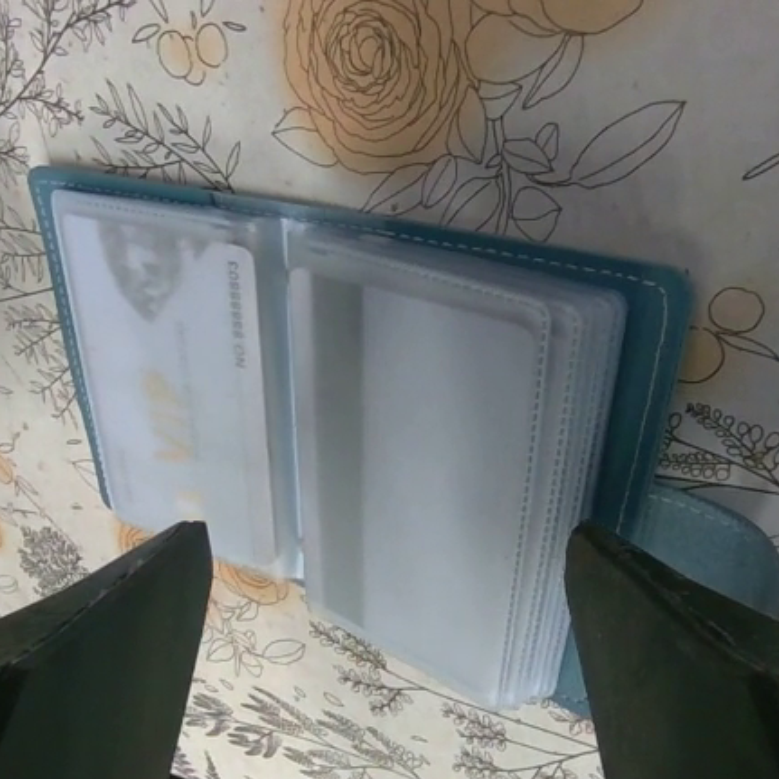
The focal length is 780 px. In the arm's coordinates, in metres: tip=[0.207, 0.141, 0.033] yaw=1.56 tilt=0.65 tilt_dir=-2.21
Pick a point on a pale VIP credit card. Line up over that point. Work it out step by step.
Pale VIP credit card: at (159, 279)
Where the gripper would land: (421, 502)
Error right in the image ≈ -0.069 m
Error up in the image ≈ 0.035 m
Image right, in the arm's axes = (cos(yaw), sin(yaw)) = (cos(1.56), sin(1.56)) = (0.011, 1.000)
Image up, in the arm's axes = (-sin(yaw), cos(yaw)) = (-1.000, 0.011)
Move = error right × image right + error up × image up = -0.069 × (0.011, 1.000) + 0.035 × (-1.000, 0.011) = (-0.036, -0.069) m
Target = tip + move = (0.207, 0.141) + (-0.036, -0.069) = (0.171, 0.072) m
Length of the move = √((-0.036)² + (-0.069)²) = 0.078 m
Lined up before moving (within 0.02 m)? 0.078 ≥ 0.02, so no
